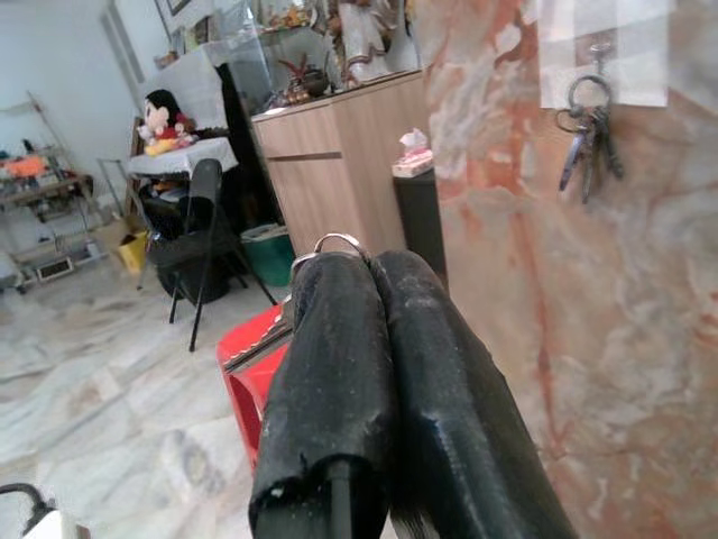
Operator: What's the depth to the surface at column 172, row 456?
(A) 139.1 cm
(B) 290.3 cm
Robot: (A) 139.1 cm
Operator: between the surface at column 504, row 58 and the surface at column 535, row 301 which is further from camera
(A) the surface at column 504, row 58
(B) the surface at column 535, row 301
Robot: (B) the surface at column 535, row 301
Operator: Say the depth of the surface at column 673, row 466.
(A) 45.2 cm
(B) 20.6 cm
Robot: (A) 45.2 cm
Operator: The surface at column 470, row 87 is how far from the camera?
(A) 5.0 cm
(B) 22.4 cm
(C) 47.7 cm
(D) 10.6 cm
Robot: (C) 47.7 cm
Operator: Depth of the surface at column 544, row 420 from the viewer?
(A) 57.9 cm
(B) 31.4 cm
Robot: (A) 57.9 cm
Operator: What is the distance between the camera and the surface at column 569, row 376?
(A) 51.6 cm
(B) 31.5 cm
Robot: (A) 51.6 cm
